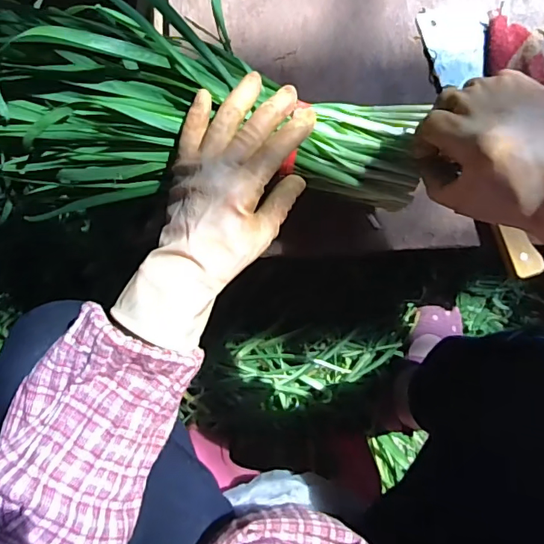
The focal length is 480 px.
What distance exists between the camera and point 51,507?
0.31m

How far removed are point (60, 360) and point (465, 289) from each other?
676 millimetres

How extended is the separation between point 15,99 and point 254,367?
1.556 ft

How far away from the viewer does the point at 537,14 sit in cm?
46.3

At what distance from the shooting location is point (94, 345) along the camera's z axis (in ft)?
1.07

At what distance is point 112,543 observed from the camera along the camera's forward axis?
337mm

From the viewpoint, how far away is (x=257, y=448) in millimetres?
693

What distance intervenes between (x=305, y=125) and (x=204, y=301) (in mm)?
156

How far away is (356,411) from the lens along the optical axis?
0.75 meters

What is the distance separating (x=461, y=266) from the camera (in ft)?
2.60

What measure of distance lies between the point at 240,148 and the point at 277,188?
0.05 metres

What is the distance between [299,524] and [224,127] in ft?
1.07

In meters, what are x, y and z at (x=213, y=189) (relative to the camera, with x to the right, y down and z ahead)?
(-0.043, -0.060, 0.343)

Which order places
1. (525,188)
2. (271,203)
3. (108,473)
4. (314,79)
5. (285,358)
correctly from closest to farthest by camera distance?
(525,188), (108,473), (271,203), (314,79), (285,358)

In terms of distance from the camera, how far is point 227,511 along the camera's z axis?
503 mm

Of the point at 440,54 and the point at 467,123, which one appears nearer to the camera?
the point at 467,123

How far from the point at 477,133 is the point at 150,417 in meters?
0.29

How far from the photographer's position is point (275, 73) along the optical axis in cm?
45.1

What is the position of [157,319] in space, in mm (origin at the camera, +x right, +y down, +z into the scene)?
(-82, 33, 346)

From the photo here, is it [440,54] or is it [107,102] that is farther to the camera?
[440,54]

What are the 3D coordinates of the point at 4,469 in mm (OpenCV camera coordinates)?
(-170, 123, 313)

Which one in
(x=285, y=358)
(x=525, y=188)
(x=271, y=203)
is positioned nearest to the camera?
(x=525, y=188)
